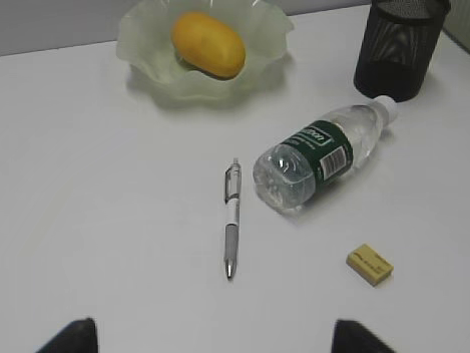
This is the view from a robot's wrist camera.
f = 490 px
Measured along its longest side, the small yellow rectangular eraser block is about 1.3 inches.
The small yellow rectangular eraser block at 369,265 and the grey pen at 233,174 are 6.2 inches apart.
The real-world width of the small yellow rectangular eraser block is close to 0.9 inches.
